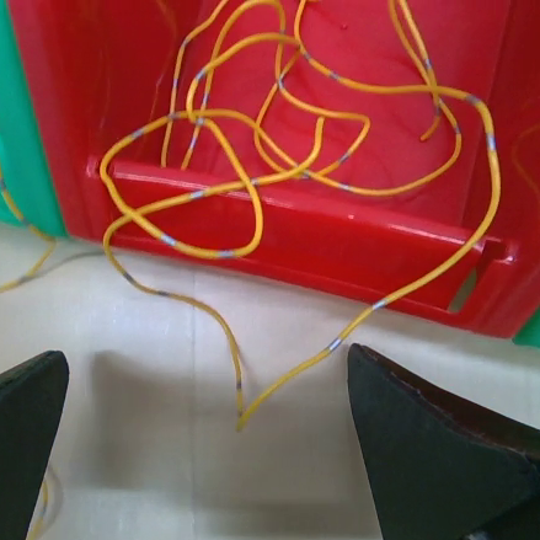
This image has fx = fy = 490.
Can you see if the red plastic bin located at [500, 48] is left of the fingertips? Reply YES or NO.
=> NO
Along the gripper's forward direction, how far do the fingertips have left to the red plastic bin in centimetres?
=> It's 7.5 centimetres.
